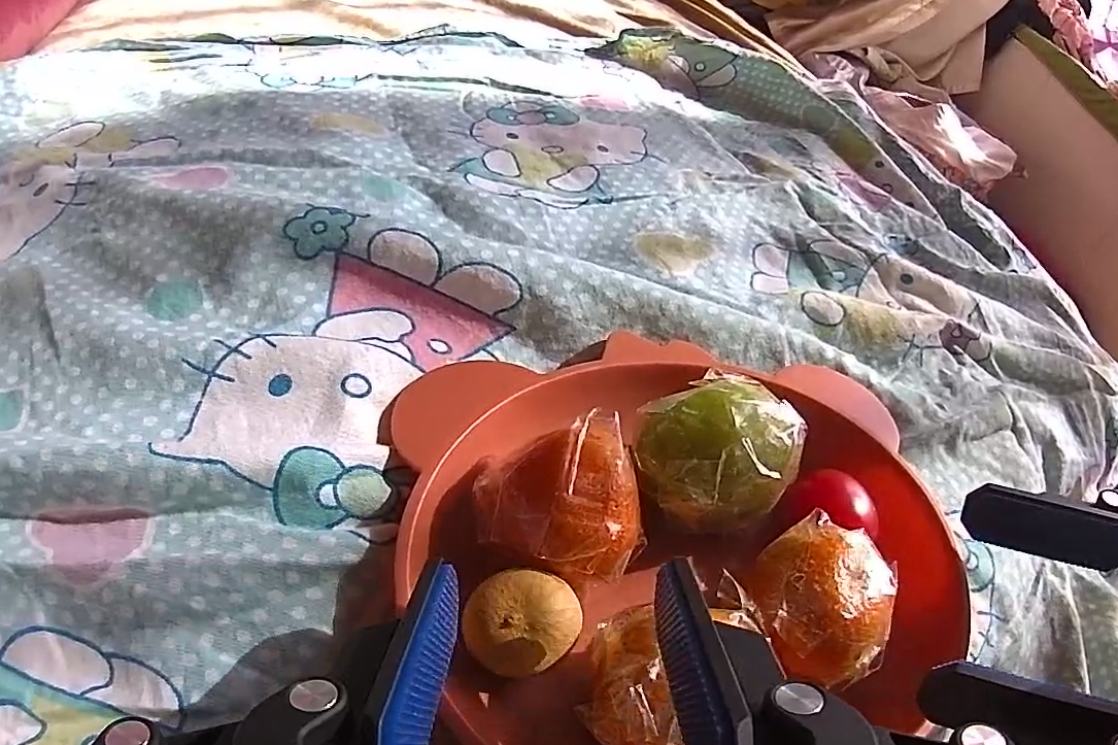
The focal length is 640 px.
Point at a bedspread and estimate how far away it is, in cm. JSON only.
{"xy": [39, 305], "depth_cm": 14.8}
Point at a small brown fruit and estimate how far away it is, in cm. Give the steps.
Location: (520, 621)
Opposite edges: (474, 660), (566, 583)
Size in pixels = √((566 - 474)² + (660 - 583)²) = 120 px
Real size ≈ 2.7 cm
Depth = focal length × real size / size in pixels = 640 × 2.7 / 120 = 14.4 cm
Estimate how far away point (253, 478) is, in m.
0.14
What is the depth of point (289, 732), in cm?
6.9
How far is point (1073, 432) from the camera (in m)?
0.24
